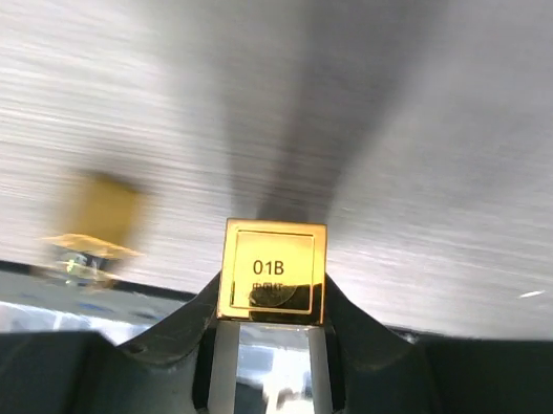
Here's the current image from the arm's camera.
Need the closer of the surface at (38, 116) and the surface at (352, 44) to the camera. Use a full sentence. -> Looking at the surface at (38, 116) and the surface at (352, 44), what sits nearer the lens is the surface at (352, 44).
What's the difference between how far the surface at (195, 225) is and how far the surface at (1, 59) is from the camera? Use a full sentence. -> The difference in camera distance, the surface at (195, 225) minus the surface at (1, 59), is 2.6 inches.
Identify the one closer to the camera: the surface at (472, 136) or the surface at (39, 159). Use a full sentence. -> Between the surface at (39, 159) and the surface at (472, 136), the nearer to the camera turns out to be the surface at (472, 136).
The surface at (347, 220) is how far from the camera? Use a full sentence. -> Along the camera's viewing axis, the surface at (347, 220) is 5.3 inches out.
